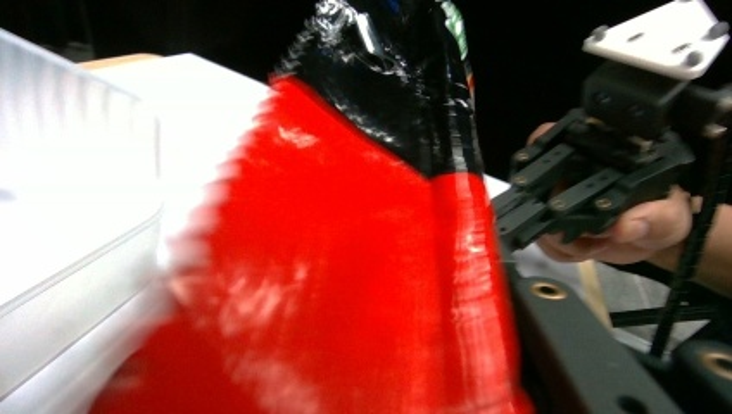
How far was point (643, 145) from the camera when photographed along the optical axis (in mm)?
212

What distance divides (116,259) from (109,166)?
0.060m

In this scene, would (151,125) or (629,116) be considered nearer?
(151,125)

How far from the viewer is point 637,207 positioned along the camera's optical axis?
198 millimetres

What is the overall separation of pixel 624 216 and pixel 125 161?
0.849ft

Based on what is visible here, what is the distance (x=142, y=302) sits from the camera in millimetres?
192

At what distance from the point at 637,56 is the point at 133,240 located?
0.264 meters

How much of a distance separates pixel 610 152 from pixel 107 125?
0.887 ft

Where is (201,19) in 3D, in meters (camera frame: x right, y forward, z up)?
(-0.583, 1.316, 0.664)

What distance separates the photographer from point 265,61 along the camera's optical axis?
4.363 ft

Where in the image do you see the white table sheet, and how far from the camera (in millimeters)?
(208,95), 401 millimeters

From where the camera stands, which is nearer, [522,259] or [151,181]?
[151,181]

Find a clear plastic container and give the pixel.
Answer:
(69, 226)

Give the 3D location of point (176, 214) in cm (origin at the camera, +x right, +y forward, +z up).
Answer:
(-12.7, 25.1, -0.5)

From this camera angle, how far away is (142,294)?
195 millimetres

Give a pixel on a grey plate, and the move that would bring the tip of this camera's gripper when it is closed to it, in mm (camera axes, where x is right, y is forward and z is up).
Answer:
(662, 38), offset (146, 82, 96)

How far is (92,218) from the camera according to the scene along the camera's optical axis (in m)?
0.226

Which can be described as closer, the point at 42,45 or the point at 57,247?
the point at 57,247

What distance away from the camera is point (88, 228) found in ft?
0.719

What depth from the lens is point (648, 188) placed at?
200 millimetres
